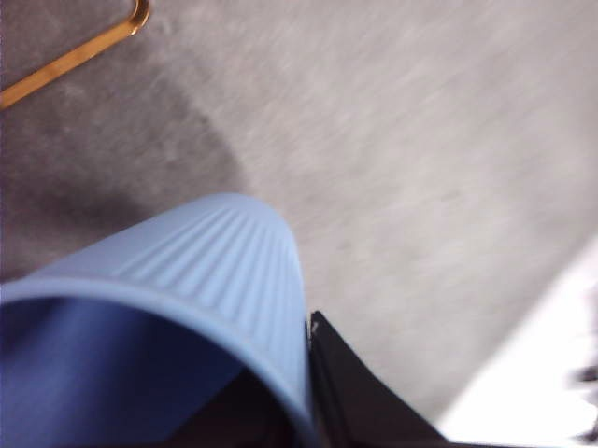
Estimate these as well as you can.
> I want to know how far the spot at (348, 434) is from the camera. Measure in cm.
The camera is 6.8cm from the spot at (348, 434).
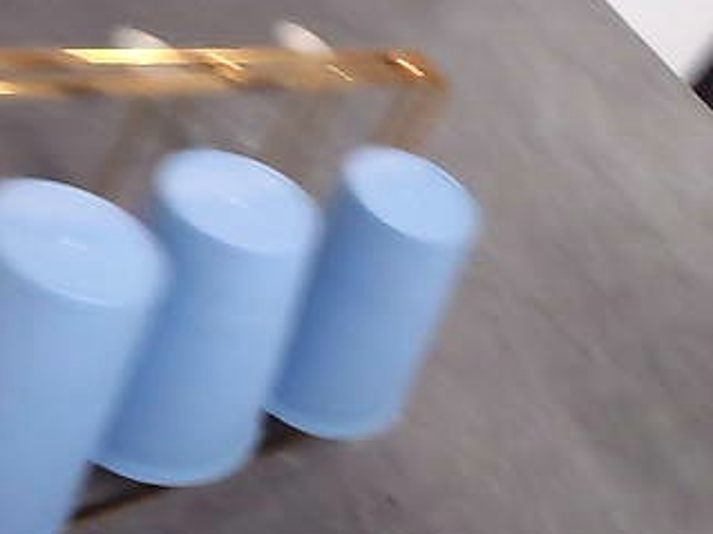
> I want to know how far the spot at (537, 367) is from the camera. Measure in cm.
The camera is 61.8cm from the spot at (537, 367).
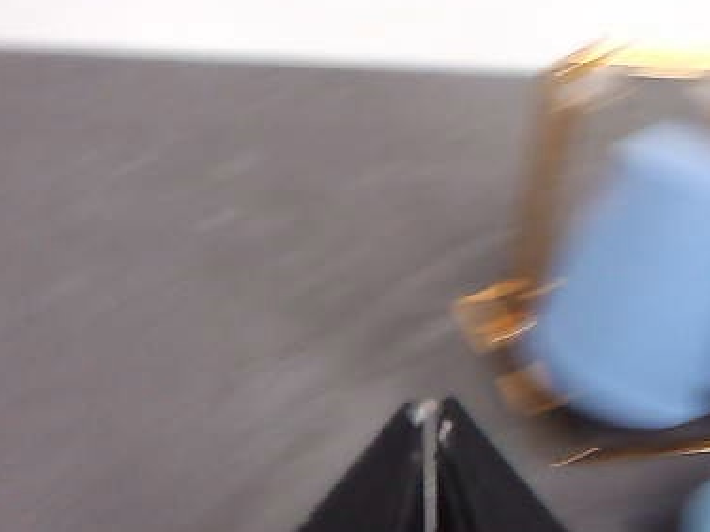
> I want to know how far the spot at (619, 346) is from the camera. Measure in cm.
The camera is 35.4cm from the spot at (619, 346).
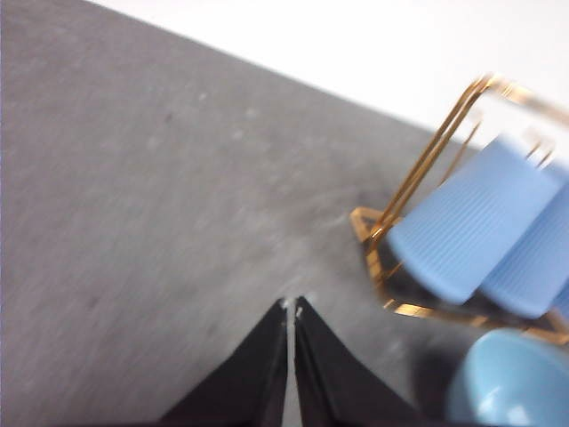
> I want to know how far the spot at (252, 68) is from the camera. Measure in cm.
The camera is 68.8cm from the spot at (252, 68).
